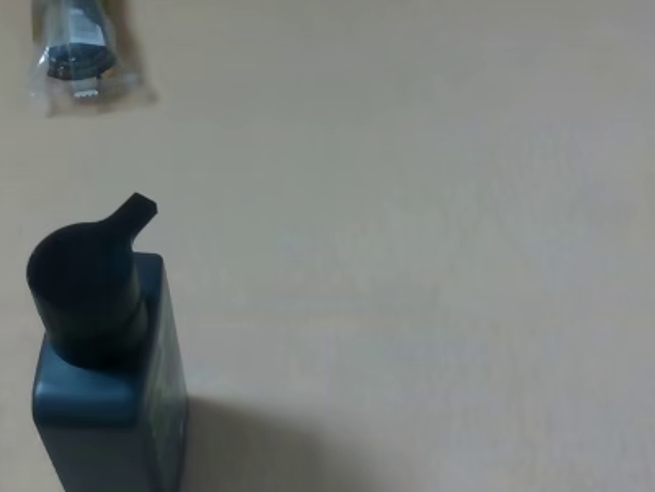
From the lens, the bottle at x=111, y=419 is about 310 mm away.
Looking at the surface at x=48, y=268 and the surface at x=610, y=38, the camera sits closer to the surface at x=48, y=268.
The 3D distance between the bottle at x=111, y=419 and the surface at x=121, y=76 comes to 271 mm.
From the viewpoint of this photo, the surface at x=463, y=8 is 576 mm away.
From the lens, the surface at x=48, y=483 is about 397 mm away.
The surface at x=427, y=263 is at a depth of 464 mm.
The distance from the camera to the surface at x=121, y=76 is 533 mm.
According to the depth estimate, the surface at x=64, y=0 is 521 mm from the camera.
